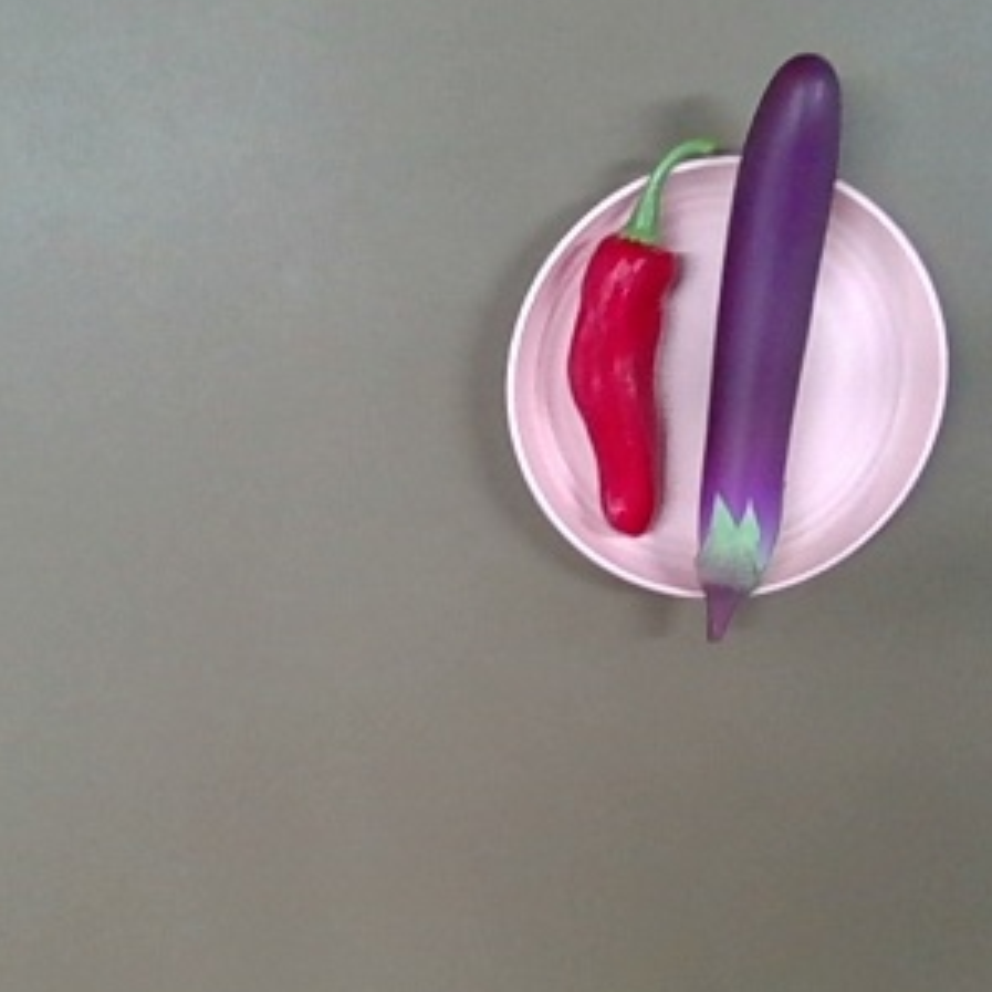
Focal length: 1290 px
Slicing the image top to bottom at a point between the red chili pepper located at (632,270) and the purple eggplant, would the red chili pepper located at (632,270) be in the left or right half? left
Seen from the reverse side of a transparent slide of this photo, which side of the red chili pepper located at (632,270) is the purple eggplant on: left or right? left
